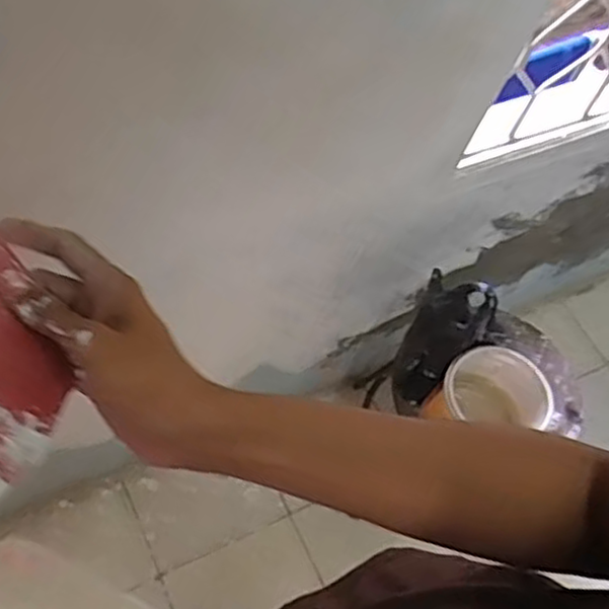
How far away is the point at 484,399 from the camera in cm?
125.4

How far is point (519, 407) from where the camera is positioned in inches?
47.13

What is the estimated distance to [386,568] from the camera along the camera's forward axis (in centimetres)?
55.5

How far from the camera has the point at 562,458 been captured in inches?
16.92

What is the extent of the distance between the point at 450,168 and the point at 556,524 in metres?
0.75

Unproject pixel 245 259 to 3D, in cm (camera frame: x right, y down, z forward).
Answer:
(-9.1, -6.8, 109.4)

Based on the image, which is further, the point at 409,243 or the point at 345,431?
the point at 409,243

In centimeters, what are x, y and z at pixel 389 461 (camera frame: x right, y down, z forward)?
(4.5, 8.5, 39.7)

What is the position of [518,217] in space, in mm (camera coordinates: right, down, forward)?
(390, -161, 1356)

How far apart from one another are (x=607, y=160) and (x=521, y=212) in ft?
0.56

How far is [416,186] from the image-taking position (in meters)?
1.09

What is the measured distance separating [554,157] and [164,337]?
1.00m

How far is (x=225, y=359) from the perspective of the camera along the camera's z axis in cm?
127.7

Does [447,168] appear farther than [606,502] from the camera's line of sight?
Yes

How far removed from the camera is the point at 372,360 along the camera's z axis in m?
1.62

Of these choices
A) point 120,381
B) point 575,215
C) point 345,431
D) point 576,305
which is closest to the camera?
point 120,381

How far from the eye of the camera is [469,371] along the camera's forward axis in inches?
48.72

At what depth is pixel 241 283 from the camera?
1135 millimetres

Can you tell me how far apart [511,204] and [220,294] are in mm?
544

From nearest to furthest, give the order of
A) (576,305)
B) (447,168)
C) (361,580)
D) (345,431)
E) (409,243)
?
(345,431) → (361,580) → (447,168) → (409,243) → (576,305)

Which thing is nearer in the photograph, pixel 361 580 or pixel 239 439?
pixel 239 439

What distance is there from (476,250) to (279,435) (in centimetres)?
107.1

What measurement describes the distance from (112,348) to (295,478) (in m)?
0.12
